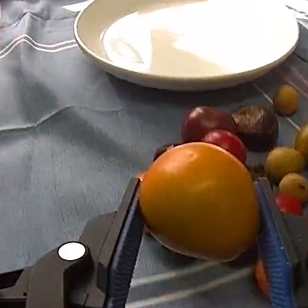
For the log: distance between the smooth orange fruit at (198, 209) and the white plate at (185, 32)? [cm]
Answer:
around 33.1 cm
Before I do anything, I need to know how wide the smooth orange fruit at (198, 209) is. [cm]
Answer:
around 3.6 cm
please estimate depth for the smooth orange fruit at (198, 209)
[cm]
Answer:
around 9.3 cm
